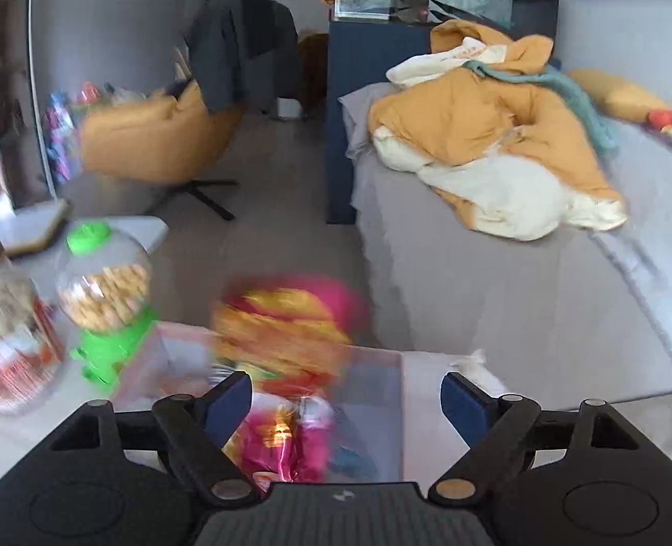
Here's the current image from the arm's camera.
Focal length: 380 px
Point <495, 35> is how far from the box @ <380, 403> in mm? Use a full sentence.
A straight line from the box @ <380, 403> to point <495, 35> would be 1261 mm long.

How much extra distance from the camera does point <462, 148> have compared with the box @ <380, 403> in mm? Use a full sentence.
How much farther point <462, 148> is than the box @ <380, 403> from the camera: 544 mm.

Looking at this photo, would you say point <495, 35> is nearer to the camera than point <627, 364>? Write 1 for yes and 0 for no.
0

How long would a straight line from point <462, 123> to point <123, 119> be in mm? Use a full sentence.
The distance separating point <462, 123> and point <123, 119> is roughly 1262 mm.

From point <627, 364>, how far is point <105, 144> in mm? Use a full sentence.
Measured point to point, point <627, 364> and point <105, 144> are 1769 mm apart.

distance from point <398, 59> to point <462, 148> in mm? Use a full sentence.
distance from point <398, 59> to point <462, 148> is roughly 724 mm

